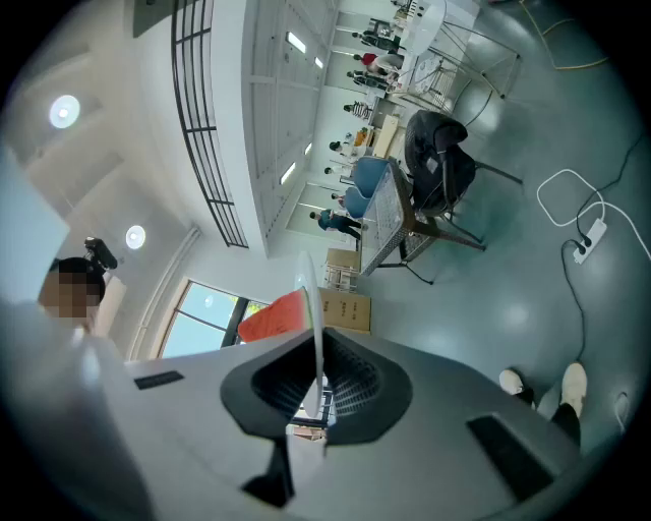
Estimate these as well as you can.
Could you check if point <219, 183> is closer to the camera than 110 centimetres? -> no
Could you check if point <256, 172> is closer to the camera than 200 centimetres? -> no
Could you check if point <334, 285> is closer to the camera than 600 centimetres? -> yes
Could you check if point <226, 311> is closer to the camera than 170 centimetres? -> no
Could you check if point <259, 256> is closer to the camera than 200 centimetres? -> no
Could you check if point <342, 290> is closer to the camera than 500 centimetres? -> yes
